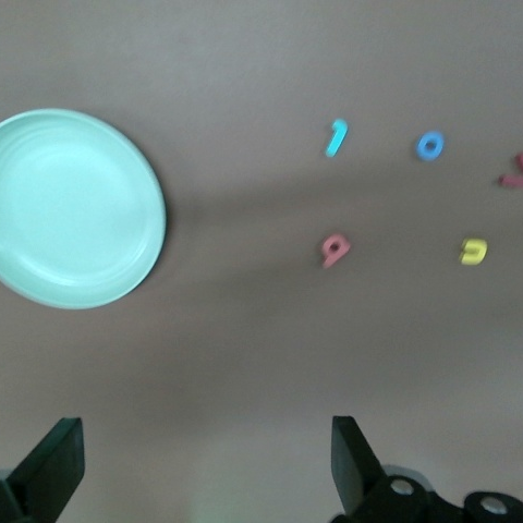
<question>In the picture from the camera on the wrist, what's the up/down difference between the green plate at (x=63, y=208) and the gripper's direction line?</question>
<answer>Up 9.7 centimeters</answer>
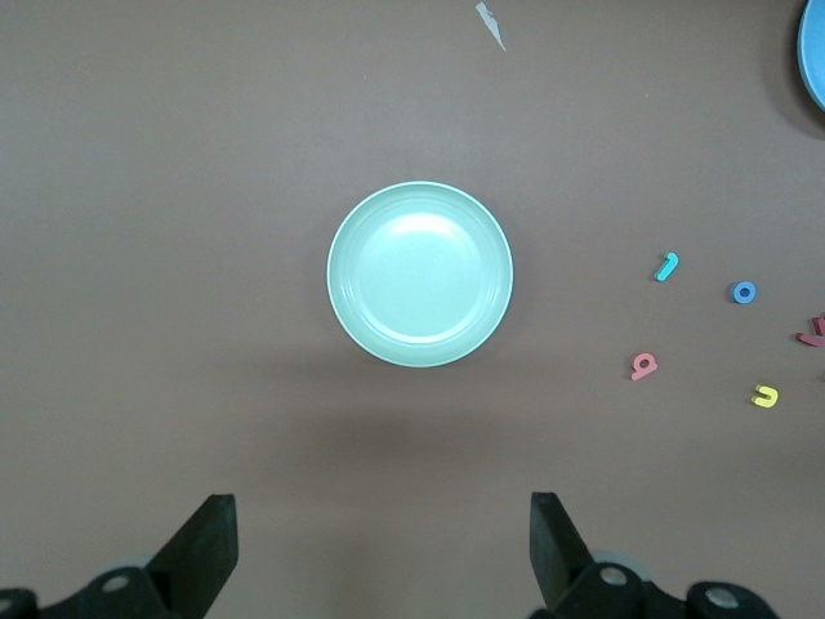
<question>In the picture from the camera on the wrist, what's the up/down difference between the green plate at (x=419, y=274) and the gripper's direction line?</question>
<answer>Up 7.3 centimeters</answer>
